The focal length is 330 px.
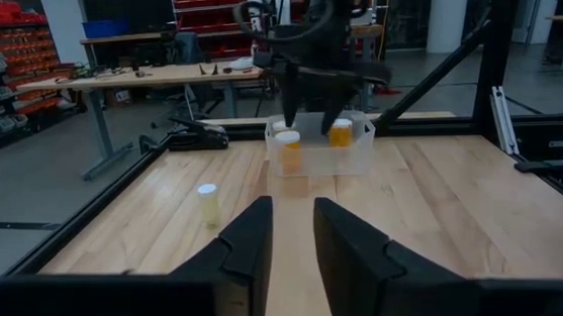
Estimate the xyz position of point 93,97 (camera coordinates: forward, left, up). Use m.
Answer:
(2.577, 1.523, 0.491)

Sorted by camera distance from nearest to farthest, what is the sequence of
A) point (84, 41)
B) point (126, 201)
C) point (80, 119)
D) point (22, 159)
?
point (126, 201)
point (22, 159)
point (84, 41)
point (80, 119)

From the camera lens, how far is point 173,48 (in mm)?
3059

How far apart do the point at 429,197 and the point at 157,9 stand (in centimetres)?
435.1

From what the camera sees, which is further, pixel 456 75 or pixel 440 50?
pixel 440 50

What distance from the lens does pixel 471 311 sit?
0.038 metres

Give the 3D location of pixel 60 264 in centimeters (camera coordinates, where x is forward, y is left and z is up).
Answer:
(40.9, 28.7, -13.8)

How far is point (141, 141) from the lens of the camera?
762 millimetres

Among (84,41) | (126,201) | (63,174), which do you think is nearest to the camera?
(126,201)

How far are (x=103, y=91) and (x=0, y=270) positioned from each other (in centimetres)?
350.7

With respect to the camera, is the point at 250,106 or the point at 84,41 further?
the point at 84,41

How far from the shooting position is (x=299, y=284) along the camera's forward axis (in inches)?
14.27

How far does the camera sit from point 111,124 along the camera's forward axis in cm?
380.0

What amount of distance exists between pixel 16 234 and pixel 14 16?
3.235 m

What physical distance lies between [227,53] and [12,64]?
2573mm

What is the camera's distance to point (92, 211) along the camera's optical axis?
0.510 metres

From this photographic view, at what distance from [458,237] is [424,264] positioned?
418 mm

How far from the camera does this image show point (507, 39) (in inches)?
25.90

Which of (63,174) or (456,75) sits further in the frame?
(456,75)

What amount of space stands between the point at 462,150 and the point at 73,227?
2.313 feet

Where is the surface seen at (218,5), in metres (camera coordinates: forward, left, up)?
(3.496, 0.679, 1.646)

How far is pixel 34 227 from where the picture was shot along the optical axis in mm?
1969

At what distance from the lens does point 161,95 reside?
462.5cm
